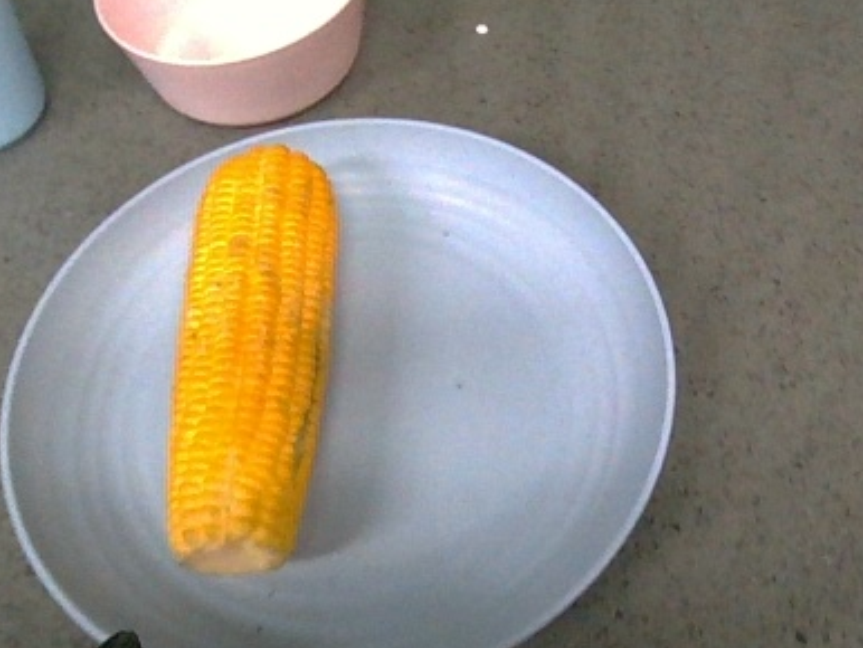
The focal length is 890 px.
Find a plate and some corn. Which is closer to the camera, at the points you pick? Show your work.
Plate: at (499, 410), depth ~ 30.8 cm
Corn: at (251, 363), depth ~ 27.5 cm
Comparison: 27.5 < 30.8
Answer: corn
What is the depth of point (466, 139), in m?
0.335
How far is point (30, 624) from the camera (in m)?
0.292
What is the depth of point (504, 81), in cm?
39.4
